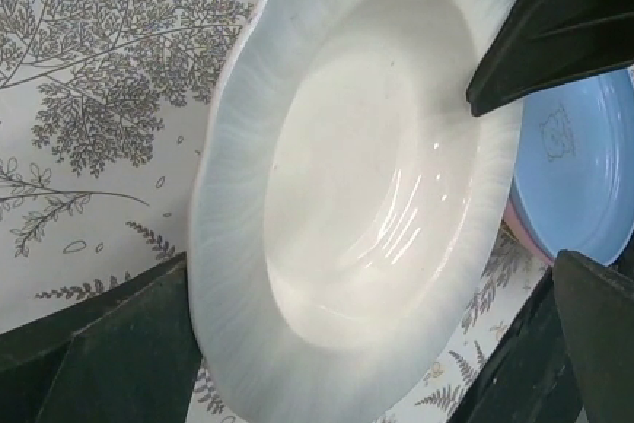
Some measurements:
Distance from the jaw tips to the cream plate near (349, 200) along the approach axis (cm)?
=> 5.1 cm.
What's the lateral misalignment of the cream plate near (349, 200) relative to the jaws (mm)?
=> 14 mm to the left.
